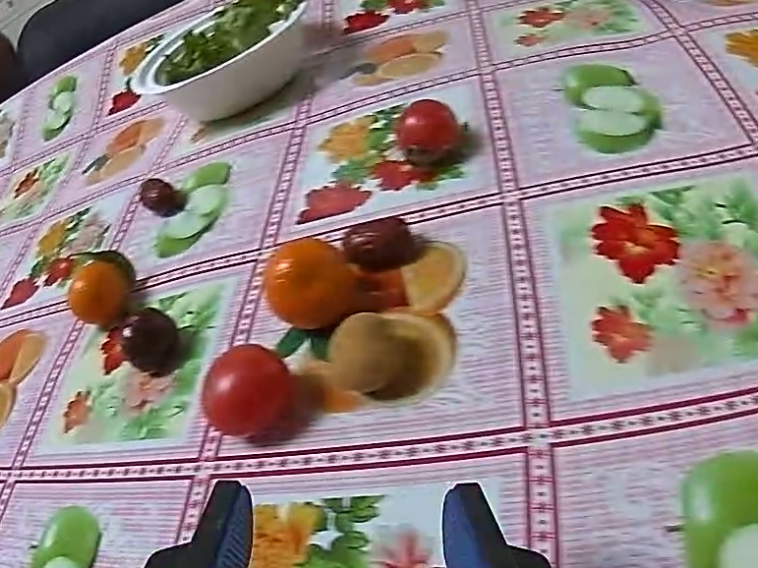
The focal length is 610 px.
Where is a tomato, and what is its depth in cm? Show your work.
Pixel: (247, 388)
Endpoints: (202, 388), (298, 395)
Span in the image = √((298 − 202)² + (395 − 388)²) = 96 px
Physical span ≈ 3.5 cm
Distance = focal length × physical span / span in the image = 610 × 3.5 / 96 = 22.2 cm
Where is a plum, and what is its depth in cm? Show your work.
Pixel: (148, 340)
Endpoints: (127, 317), (175, 365)
Span in the image = √((175 − 127)² + (365 − 317)²) = 68 px
Physical span ≈ 3.1 cm
Distance = focal length × physical span / span in the image = 610 × 3.1 / 68 = 27.8 cm
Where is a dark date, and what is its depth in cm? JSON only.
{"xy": [379, 245], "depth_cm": 25.2}
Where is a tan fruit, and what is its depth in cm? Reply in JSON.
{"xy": [375, 348], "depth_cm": 20.8}
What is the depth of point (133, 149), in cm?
46.8
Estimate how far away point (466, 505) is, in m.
0.106
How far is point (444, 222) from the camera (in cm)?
26.2
